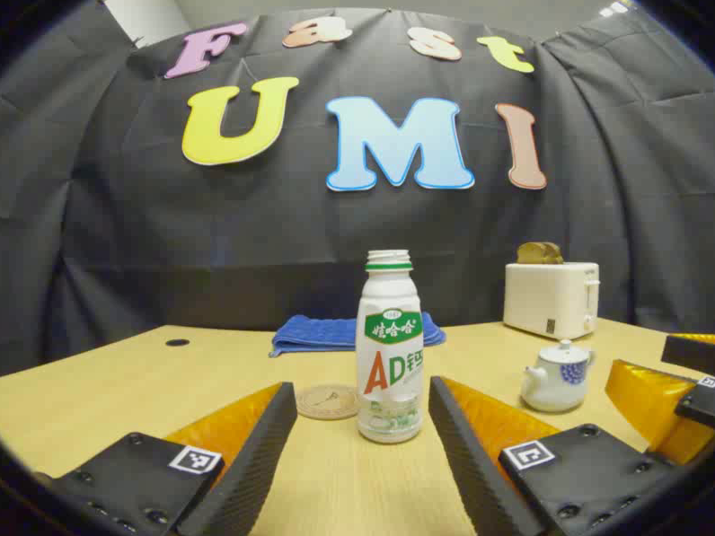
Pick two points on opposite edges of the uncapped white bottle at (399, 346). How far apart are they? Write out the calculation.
Physical size ~ 6.0 cm
Edges: (355, 346), (424, 347)
Apparent size = sqrt((424 - 355)**2 + (347 - 346)**2) = 69 px
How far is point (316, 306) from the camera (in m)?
0.664
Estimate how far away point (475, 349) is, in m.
0.488
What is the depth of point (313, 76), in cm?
65.8
